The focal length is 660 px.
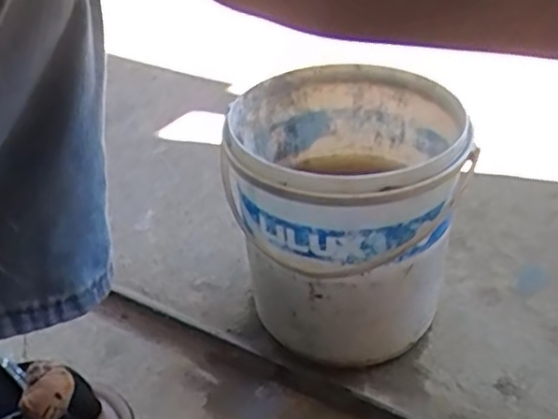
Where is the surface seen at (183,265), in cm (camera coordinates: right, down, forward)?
(-9.6, 5.6, 66.8)

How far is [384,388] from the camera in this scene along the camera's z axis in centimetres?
52.5

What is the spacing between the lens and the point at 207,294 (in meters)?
0.63

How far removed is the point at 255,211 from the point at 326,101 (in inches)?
6.16

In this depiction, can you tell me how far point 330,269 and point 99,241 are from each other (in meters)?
0.16

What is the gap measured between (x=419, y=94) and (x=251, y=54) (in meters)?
0.42

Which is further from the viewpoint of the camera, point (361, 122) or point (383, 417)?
point (361, 122)

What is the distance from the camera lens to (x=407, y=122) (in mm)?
572

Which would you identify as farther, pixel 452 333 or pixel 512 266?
pixel 512 266

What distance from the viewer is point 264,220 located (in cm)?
47.8

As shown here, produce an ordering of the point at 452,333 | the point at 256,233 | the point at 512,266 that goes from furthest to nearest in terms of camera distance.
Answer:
1. the point at 512,266
2. the point at 452,333
3. the point at 256,233

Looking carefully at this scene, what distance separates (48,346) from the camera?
58.4 centimetres

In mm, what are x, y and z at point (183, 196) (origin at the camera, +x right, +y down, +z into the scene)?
(-111, -15, 772)

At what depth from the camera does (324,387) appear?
1.721 ft

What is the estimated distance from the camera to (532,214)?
711 mm

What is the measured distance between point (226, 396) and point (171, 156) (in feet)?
1.28

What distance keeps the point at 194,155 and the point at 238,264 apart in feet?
0.69

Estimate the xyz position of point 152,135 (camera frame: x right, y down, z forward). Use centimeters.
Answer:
(-16.9, -10.0, 88.8)

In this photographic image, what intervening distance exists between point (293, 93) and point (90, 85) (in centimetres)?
25.0

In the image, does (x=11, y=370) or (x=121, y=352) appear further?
(x=121, y=352)

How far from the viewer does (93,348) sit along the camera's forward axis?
0.59m

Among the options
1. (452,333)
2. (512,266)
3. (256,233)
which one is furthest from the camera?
(512,266)

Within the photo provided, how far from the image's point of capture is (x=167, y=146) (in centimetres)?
86.1
